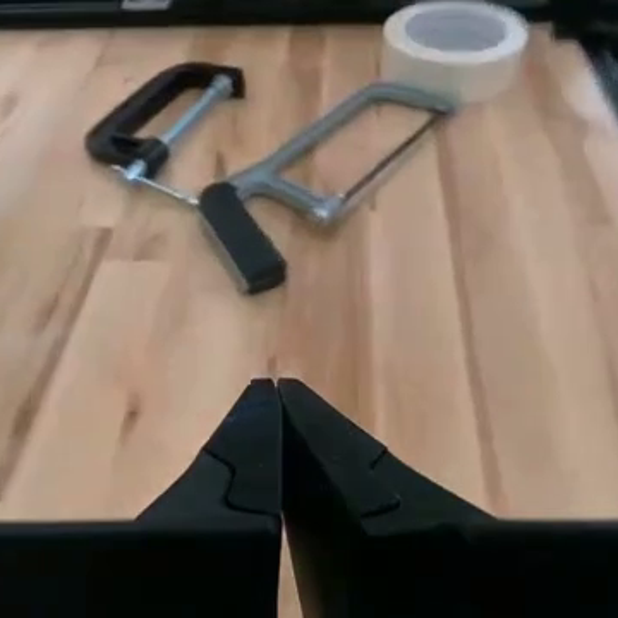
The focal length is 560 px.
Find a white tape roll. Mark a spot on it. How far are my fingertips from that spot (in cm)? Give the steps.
Where the fingertips would meet: at (279, 412), depth ≈ 11.0 cm
White tape roll: at (454, 42), depth ≈ 48.0 cm
Forward = object depth - fingertip depth = 48.0 - 11.0 = 37.0 cm
Right of the fingertips ≈ 18.7 cm
Down from the fingertips ≈ -25.6 cm
Total distance = √(forward² + right² + down²) = √(37.0² + 18.7² + (-25.6)²) = 48.7 cm
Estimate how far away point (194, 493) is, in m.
0.063
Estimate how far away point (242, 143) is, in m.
0.444
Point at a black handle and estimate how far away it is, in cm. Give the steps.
Pixel: (244, 246)
Edge pixels: (220, 251), (257, 226)
Size in pixels = √((257 - 220)² + (251 - 226)²) = 45 px
Real size ≈ 2.9 cm
Depth = focal length · real size / size in pixels = 560 · 2.9 / 45 = 36.1 cm
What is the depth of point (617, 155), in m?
0.402
